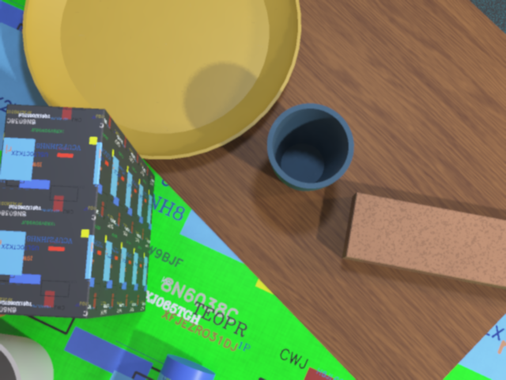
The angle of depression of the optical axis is 81 degrees.
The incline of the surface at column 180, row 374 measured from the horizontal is 11 degrees.
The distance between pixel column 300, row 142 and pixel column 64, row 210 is 28.3 cm.
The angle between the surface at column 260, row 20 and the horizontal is 0 degrees.
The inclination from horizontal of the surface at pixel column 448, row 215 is 0 degrees.
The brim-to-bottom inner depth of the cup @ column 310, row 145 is 7.9 cm.
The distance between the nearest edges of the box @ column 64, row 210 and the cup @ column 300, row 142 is 10.0 cm.
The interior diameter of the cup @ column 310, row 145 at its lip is 6.1 cm.
